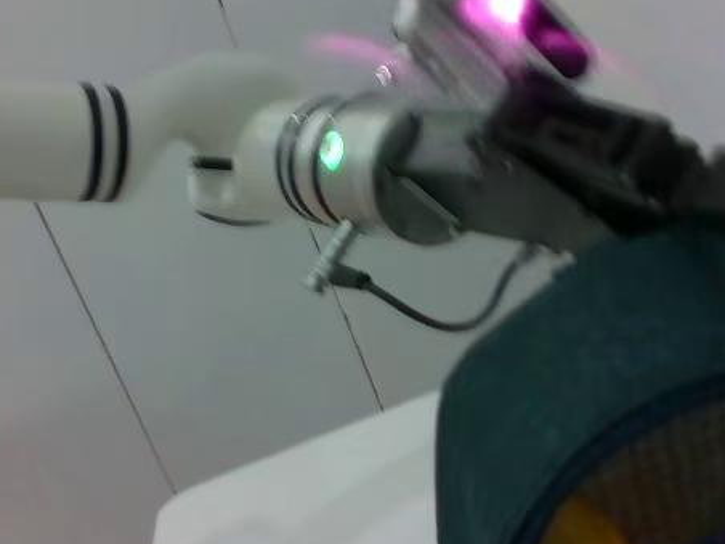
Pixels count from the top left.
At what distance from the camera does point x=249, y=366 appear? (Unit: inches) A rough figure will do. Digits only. 64
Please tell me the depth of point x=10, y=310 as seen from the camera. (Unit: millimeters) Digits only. 1570
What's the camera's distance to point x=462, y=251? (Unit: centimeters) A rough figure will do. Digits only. 156
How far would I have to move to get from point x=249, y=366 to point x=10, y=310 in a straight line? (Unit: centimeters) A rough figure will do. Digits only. 40
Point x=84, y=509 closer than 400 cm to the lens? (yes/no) Yes
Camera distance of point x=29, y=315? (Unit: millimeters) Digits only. 1574
